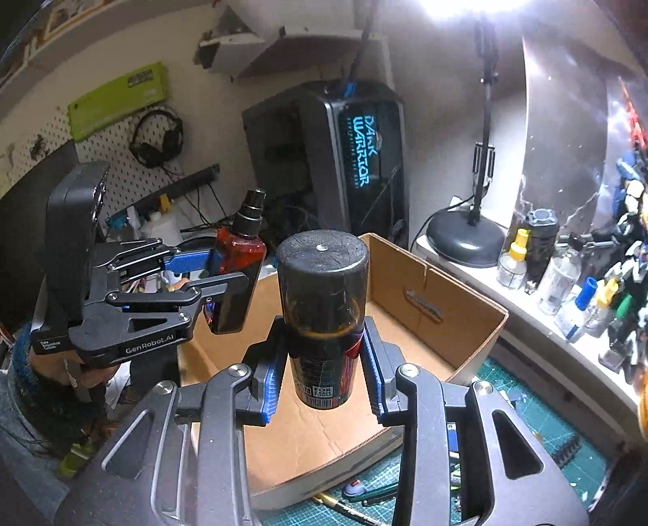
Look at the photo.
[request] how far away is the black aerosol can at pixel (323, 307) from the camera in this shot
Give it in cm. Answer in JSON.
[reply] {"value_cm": 8.0}
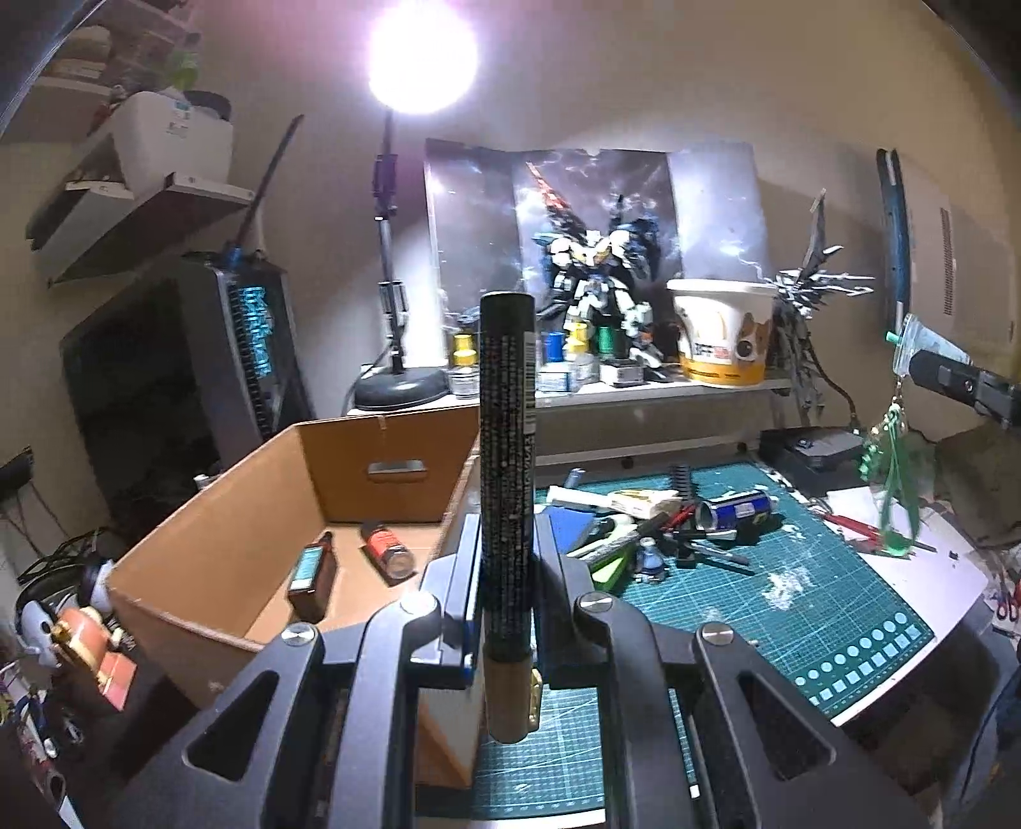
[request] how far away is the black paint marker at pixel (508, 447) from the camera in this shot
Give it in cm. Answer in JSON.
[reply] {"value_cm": 9.0}
